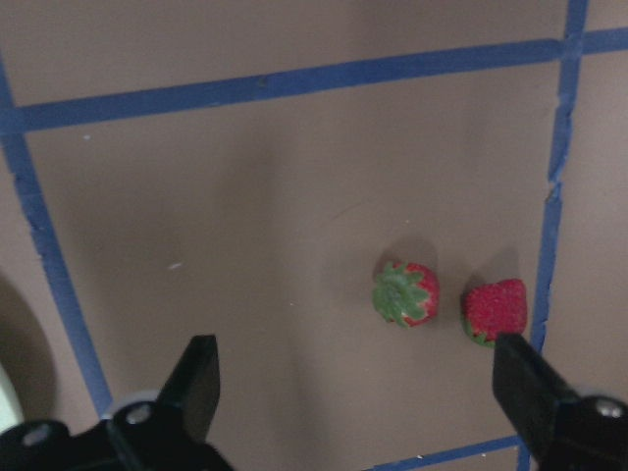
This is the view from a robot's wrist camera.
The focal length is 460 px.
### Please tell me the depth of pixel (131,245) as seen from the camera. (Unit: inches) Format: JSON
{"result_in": 8.0}

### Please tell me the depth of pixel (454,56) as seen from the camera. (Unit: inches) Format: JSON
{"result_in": 7.7}

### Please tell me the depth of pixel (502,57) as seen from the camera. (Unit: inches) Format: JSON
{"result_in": 7.9}

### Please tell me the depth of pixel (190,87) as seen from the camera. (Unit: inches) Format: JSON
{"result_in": 7.2}

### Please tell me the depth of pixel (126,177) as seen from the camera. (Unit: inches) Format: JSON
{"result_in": 7.6}

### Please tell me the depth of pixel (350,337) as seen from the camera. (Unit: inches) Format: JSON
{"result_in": 9.5}

